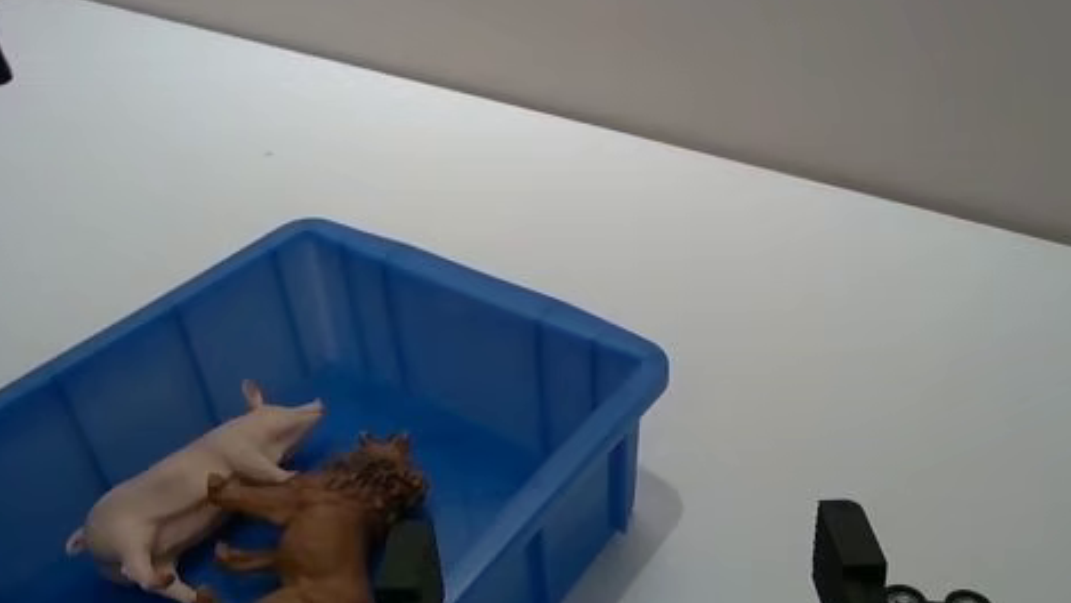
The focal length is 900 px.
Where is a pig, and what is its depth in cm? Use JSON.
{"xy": [156, 512], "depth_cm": 29.7}
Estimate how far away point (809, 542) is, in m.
0.331
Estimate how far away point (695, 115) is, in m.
0.582
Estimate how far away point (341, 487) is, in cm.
31.7
